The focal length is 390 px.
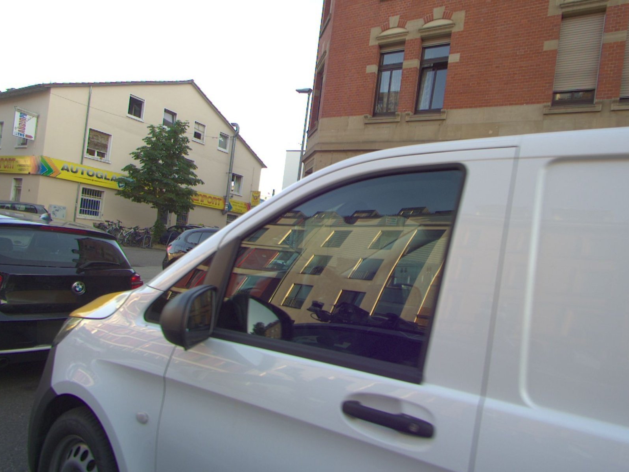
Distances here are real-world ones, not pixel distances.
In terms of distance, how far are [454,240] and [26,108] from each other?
29.8 metres

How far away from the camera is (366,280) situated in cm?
271

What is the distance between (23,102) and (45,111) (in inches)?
123

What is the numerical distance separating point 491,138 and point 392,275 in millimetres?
1737

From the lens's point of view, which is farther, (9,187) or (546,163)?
(9,187)

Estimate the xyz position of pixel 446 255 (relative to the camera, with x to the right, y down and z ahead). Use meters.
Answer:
(0.40, 0.06, 1.16)

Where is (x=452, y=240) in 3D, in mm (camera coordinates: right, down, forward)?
(381, 13, 1042)

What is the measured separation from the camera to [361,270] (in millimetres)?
2795

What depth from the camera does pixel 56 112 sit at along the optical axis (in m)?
22.9

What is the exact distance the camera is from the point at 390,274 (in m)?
2.61

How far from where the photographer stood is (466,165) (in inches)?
42.1

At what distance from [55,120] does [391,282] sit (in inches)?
1025

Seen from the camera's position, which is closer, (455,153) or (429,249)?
(429,249)

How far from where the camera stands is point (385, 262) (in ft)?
8.67

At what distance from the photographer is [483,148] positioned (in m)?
1.11

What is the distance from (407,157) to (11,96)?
30.9m

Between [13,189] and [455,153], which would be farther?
[13,189]

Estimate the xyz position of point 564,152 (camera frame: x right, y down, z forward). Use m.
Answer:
(0.72, -0.23, 1.09)

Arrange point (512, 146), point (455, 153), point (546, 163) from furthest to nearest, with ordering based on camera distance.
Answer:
point (455, 153)
point (512, 146)
point (546, 163)

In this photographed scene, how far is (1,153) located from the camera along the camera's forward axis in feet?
84.3

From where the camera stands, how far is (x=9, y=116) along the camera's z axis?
2545cm

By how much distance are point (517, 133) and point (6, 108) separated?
32748 mm

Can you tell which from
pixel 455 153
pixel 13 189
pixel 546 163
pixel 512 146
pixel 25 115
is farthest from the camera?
pixel 13 189
